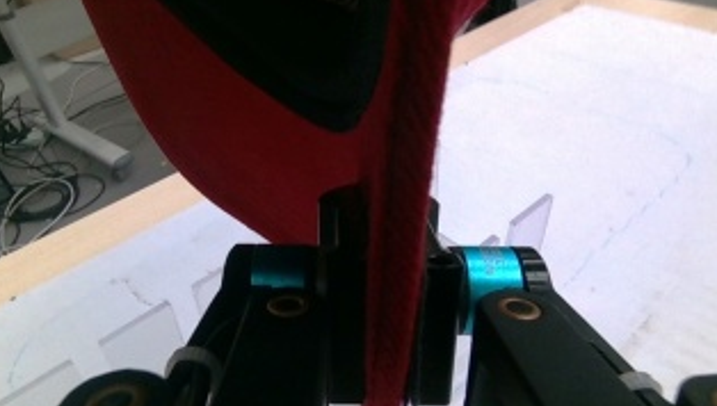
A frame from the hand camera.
**How far does the spot at pixel 37,46 sit from the spot at pixel 37,14, in centimeters? Tell me briefly.**
roughly 9.6 centimetres

**What is the depth value of the spot at pixel 373,197, in centimeters? Answer in a sentence.**
That's 7.5 centimetres.

**Where along the depth axis is the spot at pixel 37,46, counting from the camera, in centimeters? Tell me briefly.**
146.0 centimetres, roughly.

**What's the distance to the spot at pixel 530,156 from the camera position, in centimeters? Tell me briefly.**
35.2 centimetres or so.

**I'm trying to figure out if the spot at pixel 455,318 or the spot at pixel 37,14 is closer to the camera. Which? Answer in a sentence.**
The spot at pixel 455,318 sits closer.

**How far would I have to move to get from the spot at pixel 373,197 to the spot at pixel 530,156 in a straight line, in centimeters? Tell me briefly.**
Looks like 30.2 centimetres.

**Under 10 centimetres from the camera, the spot at pixel 409,71? (yes/no)**
yes

**What's the range from the camera to the spot at pixel 311,370, in centimeters? Tell me briefly.**
6.0 centimetres from the camera.

